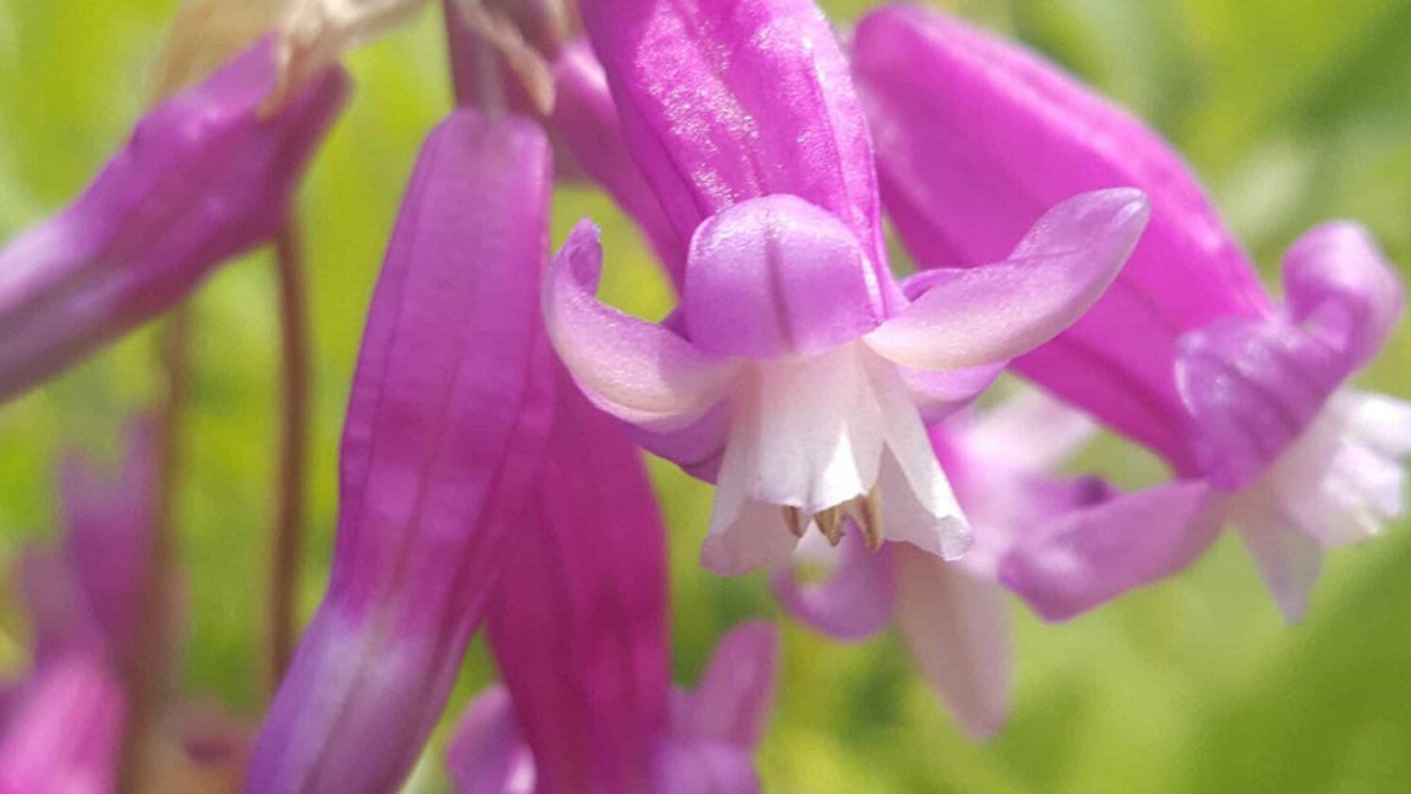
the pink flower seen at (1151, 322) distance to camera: 10 cm
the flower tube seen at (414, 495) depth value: 9 cm
